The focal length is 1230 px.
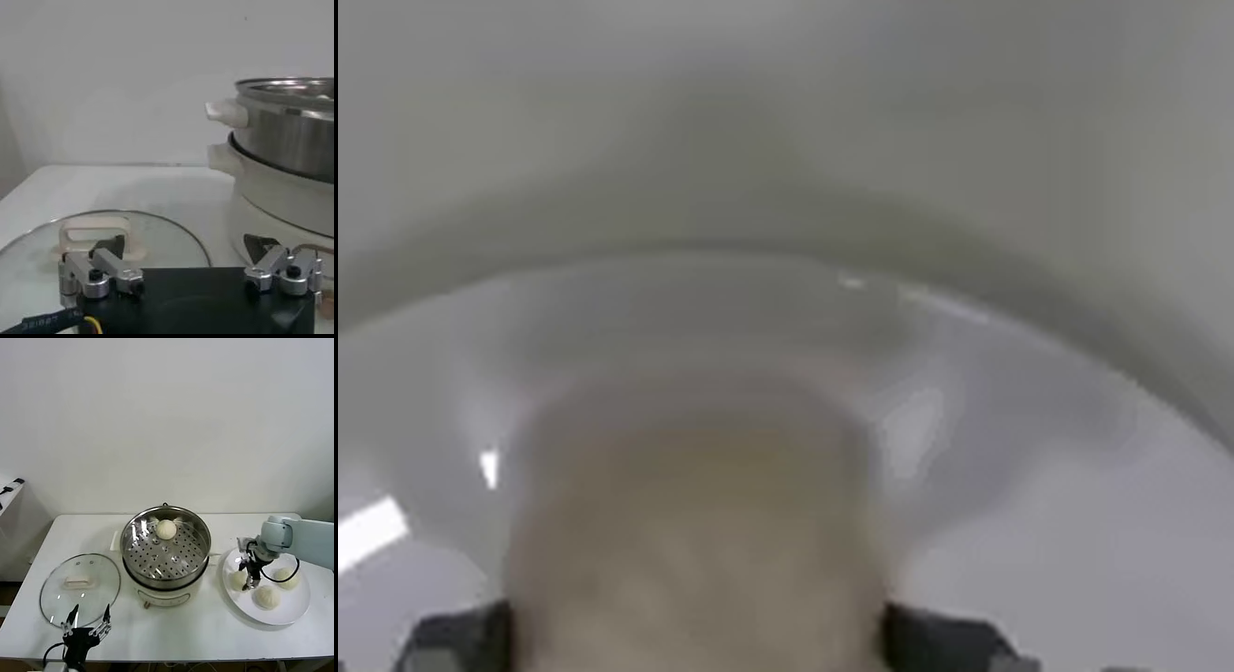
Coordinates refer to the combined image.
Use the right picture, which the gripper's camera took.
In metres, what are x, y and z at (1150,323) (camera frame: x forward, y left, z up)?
(0.272, -0.077, 0.003)

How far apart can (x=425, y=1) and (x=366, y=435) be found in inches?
3.60

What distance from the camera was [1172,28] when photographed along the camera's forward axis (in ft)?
0.914

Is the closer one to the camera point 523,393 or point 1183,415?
point 523,393

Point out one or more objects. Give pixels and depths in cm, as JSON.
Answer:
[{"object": "plate", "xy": [1228, 588], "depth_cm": 25.1}]

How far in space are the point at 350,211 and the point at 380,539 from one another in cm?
6.7

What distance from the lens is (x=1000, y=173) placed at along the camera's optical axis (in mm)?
268

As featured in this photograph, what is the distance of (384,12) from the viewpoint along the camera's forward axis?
0.246 m

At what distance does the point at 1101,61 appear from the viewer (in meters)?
0.275

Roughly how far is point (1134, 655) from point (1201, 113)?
11.7 centimetres

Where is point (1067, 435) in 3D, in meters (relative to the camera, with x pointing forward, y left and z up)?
(0.244, -0.053, -0.019)

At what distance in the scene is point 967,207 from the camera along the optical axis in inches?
10.47

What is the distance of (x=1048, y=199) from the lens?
27.0cm

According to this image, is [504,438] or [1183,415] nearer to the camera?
[504,438]

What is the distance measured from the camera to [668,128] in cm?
25.5

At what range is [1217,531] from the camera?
25.0 cm

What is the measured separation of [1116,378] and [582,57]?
12.5 centimetres
